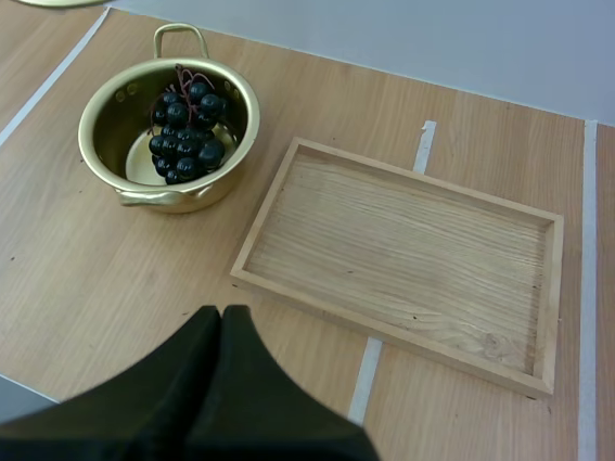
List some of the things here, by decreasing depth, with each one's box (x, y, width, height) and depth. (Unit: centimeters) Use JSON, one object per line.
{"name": "gold metal pot", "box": [78, 24, 181, 189], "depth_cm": 42.2}
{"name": "wooden tray", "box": [231, 139, 332, 258], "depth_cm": 36.7}

